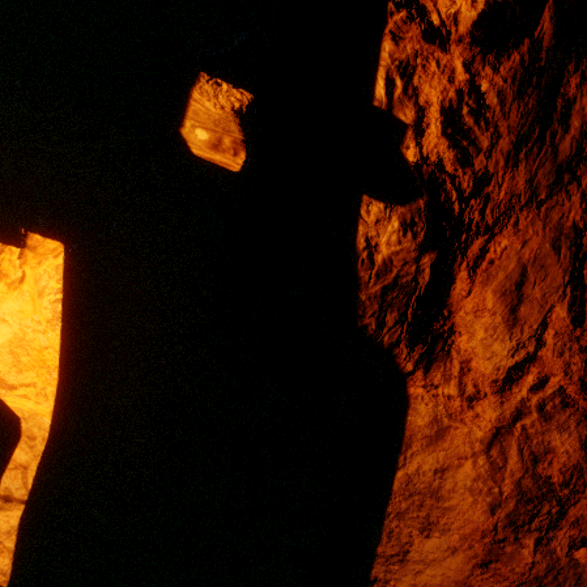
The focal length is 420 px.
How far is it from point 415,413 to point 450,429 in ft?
0.56

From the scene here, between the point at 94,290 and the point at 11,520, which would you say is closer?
the point at 94,290

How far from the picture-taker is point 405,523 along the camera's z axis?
1.71 metres

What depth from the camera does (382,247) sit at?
1337 mm

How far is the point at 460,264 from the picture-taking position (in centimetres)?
150

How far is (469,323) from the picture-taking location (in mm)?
1605

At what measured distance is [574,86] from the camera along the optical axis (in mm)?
1476

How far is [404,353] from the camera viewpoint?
5.17 ft

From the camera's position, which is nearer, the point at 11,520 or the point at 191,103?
the point at 191,103

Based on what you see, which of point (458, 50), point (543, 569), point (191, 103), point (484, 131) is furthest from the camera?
point (543, 569)

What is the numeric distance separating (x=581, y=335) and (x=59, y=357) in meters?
1.98

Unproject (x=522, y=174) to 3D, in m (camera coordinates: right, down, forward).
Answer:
(0.82, -0.42, 1.47)

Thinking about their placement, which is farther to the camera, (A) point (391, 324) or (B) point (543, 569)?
(B) point (543, 569)

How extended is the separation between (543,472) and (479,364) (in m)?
0.55

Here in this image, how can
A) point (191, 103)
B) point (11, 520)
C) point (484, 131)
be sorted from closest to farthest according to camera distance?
point (191, 103) < point (484, 131) < point (11, 520)

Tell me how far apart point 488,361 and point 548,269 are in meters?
0.43

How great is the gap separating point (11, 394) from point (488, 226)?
5.64ft

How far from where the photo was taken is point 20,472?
142cm

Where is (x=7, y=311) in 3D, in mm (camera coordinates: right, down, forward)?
(-889, 63, 1385)

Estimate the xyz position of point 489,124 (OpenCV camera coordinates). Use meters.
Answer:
(0.63, -0.53, 1.32)

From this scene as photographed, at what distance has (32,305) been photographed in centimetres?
136

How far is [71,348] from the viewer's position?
1.34m

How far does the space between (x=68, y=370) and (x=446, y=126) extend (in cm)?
139
